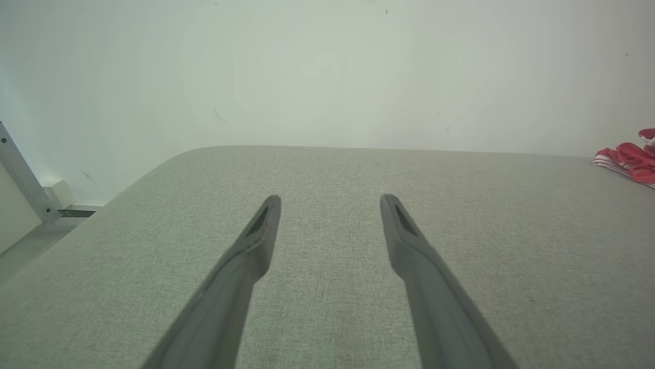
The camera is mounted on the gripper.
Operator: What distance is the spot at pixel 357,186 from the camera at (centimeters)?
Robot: 34.7 centimeters.
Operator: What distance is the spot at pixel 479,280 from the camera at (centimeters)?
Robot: 22.5 centimeters.
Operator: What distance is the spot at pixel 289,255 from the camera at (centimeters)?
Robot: 24.6 centimeters.
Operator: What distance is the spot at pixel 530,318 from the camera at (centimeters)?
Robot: 19.8 centimeters.
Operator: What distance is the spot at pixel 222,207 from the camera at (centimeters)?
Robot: 31.0 centimeters.
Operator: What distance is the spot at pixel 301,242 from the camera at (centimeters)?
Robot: 26.0 centimeters.
